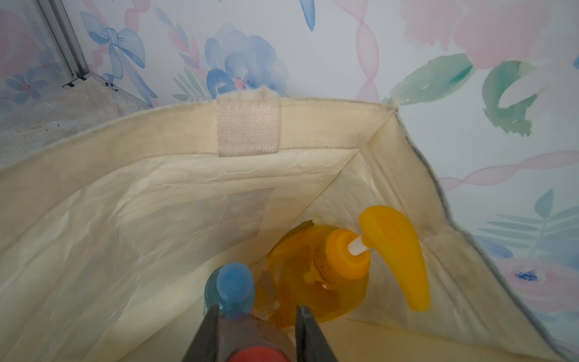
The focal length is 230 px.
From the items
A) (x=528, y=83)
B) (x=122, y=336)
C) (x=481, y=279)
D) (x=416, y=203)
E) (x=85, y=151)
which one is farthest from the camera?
(x=528, y=83)

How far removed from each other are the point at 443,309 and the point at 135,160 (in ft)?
0.647

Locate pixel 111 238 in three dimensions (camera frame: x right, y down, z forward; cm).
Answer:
(-12.6, 3.8, 14.8)

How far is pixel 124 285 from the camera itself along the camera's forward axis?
0.669 feet

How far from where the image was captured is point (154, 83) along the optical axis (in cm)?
44.6

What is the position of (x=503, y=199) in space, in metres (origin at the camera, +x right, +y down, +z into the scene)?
(0.295, 0.025, 0.353)

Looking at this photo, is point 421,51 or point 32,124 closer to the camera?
point 421,51

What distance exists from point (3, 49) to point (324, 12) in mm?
562

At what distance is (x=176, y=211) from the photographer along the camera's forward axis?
0.592ft

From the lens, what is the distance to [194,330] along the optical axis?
293mm

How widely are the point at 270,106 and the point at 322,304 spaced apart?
150 millimetres

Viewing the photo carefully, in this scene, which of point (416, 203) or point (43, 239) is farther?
point (416, 203)

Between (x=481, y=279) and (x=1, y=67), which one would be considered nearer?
(x=481, y=279)

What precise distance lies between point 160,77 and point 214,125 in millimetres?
402

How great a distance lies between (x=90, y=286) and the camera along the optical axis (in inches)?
6.11

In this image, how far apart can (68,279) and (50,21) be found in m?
0.545

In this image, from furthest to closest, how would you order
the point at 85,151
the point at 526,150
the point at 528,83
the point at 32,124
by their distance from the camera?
the point at 32,124, the point at 526,150, the point at 528,83, the point at 85,151

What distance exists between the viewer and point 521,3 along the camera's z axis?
236 millimetres

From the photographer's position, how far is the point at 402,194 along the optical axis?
0.514 feet

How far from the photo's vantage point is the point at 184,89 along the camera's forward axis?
0.430m

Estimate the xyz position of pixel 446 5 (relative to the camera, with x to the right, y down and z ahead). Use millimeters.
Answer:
(156, -164, 254)

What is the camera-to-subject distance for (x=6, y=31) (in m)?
0.360

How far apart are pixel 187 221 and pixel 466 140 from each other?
35.3cm
